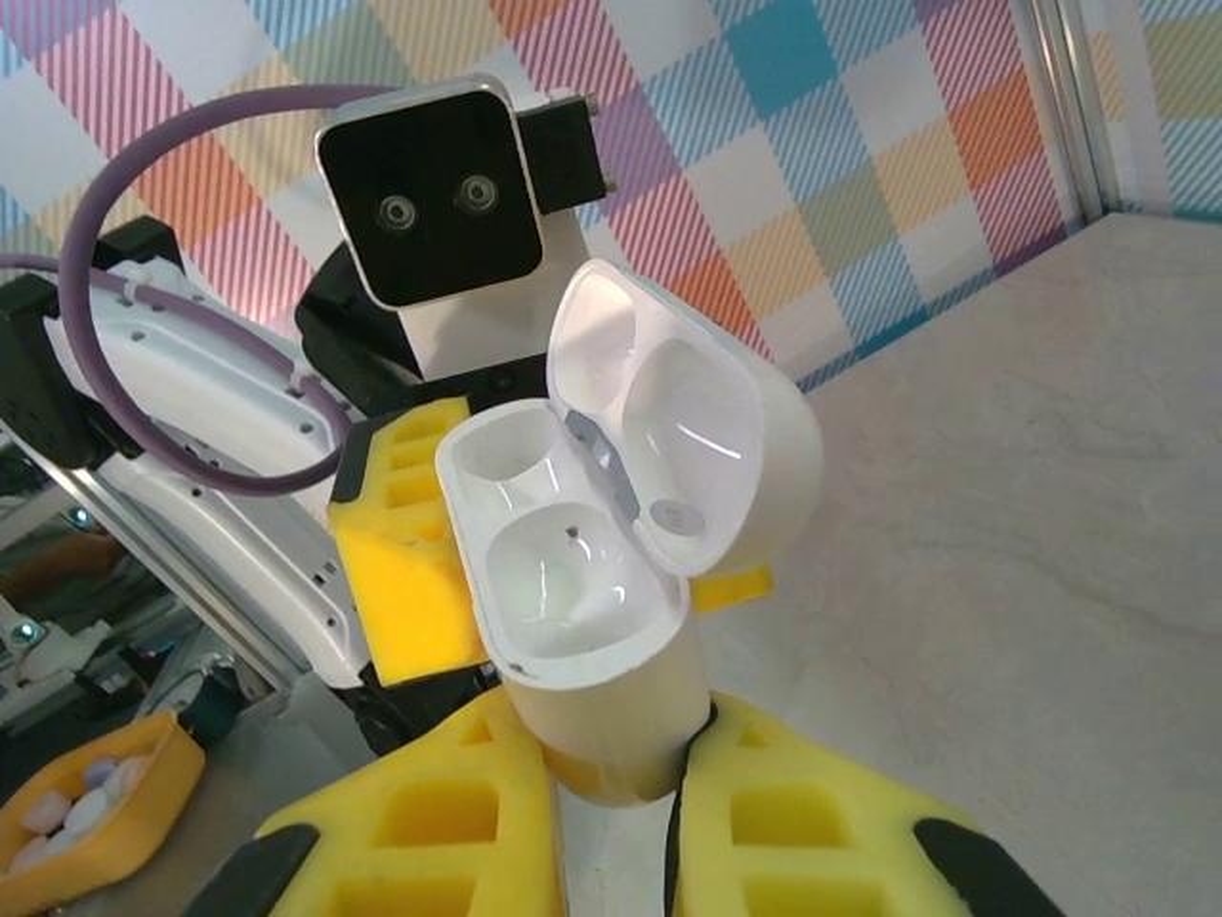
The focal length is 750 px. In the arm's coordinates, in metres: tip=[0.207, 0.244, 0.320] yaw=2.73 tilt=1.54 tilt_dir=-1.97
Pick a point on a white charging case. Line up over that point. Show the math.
White charging case: pixel (669, 463)
Where the gripper would land: (614, 744)
Error right in the image ≈ 0.021 m
Error up in the image ≈ 0.009 m
Image right, in the arm's axes = (cos(yaw), sin(yaw)) = (cos(2.73), sin(2.73)) = (-0.916, 0.400)
Image up, in the arm's axes = (-sin(yaw), cos(yaw)) = (-0.400, -0.916)
Move = error right × image right + error up × image up = 0.021 × (-0.916, 0.400) + 0.009 × (-0.400, -0.916) = (-0.023, 0.000) m
Target = tip + move = (0.207, 0.244) + (-0.023, 0.000) = (0.184, 0.244) m
Distance to move = √((-0.023)² + 0.000²) = 0.023 m
Lined up to begin with (within 0.02 m)? 0.023 ≥ 0.02, so no
